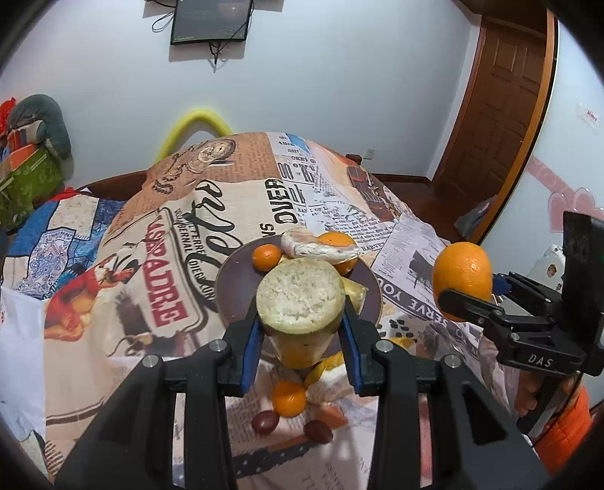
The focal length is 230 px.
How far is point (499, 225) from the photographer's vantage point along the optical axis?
95.6 cm

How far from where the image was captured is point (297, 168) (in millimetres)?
522

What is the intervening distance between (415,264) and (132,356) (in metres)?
0.398

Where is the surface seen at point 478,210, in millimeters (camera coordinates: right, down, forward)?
(1312, -244, 1357)

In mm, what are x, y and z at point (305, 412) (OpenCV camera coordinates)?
(3, 152, 168)

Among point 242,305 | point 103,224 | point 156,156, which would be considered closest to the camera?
point 242,305

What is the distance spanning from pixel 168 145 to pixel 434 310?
140.0 cm

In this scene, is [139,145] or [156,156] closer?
[139,145]

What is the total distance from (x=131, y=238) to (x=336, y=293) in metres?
0.391

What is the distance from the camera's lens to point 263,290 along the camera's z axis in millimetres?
104

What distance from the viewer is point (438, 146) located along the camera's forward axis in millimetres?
1885

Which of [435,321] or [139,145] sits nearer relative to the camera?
[435,321]

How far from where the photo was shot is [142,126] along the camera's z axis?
951mm

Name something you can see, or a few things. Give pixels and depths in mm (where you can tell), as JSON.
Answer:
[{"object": "peeled citrus segment", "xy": [317, 247], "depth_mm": 242}, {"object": "dark purple plate", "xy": [236, 290], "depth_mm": 252}, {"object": "newspaper-print cloth", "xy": [181, 234], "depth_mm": 296}, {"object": "wooden door", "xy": [498, 106]}, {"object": "small tangerine", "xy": [267, 257], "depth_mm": 274}]

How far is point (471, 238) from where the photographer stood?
1145 millimetres

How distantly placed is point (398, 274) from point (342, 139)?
57.88 inches

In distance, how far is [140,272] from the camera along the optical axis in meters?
0.227

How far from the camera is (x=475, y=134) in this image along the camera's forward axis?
144.8 centimetres
